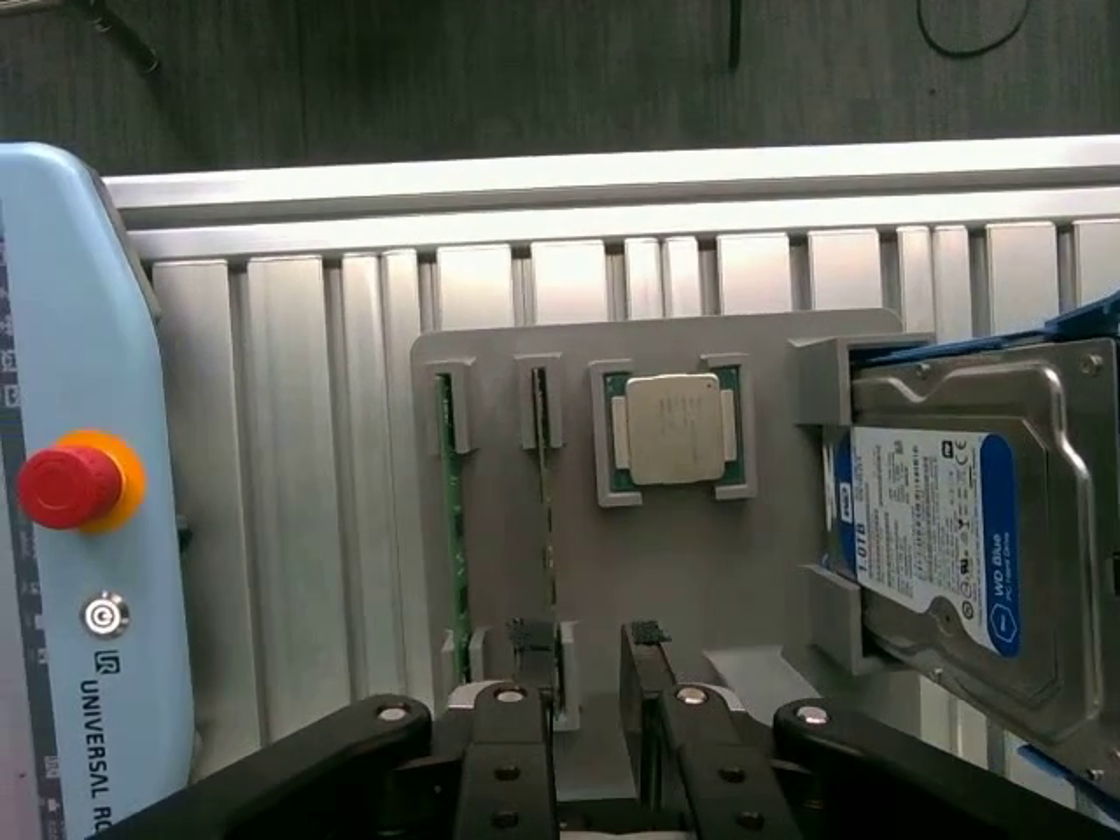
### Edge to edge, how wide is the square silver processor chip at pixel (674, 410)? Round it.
4 centimetres

